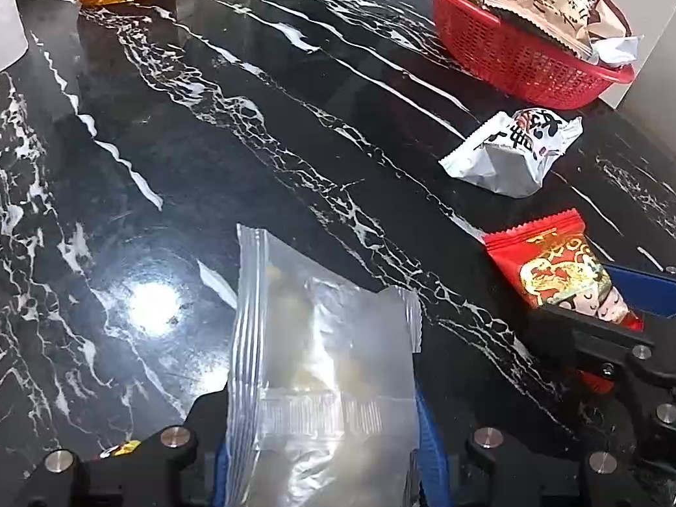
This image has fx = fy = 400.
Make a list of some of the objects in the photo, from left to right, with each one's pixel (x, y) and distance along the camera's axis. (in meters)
- white snack packet: [512, 156]; 0.165 m
- white snack packet: [612, 51]; 0.188 m

